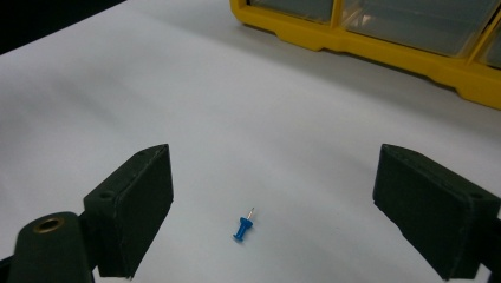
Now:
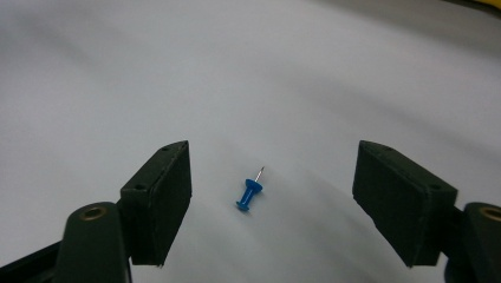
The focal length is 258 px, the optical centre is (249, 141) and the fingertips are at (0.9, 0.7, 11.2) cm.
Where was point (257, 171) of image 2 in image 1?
[249, 211]
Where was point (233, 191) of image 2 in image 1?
[230, 226]
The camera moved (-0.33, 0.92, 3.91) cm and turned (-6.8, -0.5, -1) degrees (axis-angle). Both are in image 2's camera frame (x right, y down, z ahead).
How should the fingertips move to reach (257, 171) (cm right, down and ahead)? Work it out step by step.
Same point in image 1: (249, 211)
Lens distortion: small
Without the rotation = (249, 211) rotated by (6.8, 0.5, 1) degrees = (250, 179)
Shift in y = 179 - 171 = 8 px, too small to triangulate
Depth by eye: about 13.0 cm
Right of the camera = (x - centre x) * depth / focal length = (257 - 249) * 13.0 / 258 = 0.4 cm
Down from the camera = (y - centre y) * depth / focal length = (171 - 141) * 13.0 / 258 = 1.5 cm
Offset = (right, down, depth) - fingertips = (0.4, 1.5, 13.0) - (0.9, 0.7, 11.2) = (-0.5, 0.8, 1.8) cm
Between the fingers? maybe
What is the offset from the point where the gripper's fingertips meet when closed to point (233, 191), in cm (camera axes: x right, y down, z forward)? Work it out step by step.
Same point in image 1: (230, 226)
Lens distortion: small
Without the rotation = (230, 226) rotated by (6.8, 0.5, 1) degrees = (232, 193)
Shift in y = 193 - 191 = 2 px, too small to triangulate
Depth by eye: about 12.6 cm
Right of the camera = (x - centre x) * depth / focal length = (233 - 249) * 12.6 / 258 = -0.8 cm
Down from the camera = (y - centre y) * depth / focal length = (191 - 141) * 12.6 / 258 = 2.4 cm
Offset = (right, down, depth) - fingertips = (-0.8, 2.4, 12.6) - (0.9, 0.7, 11.2) = (-1.7, 1.7, 1.4) cm
Between the fingers? no
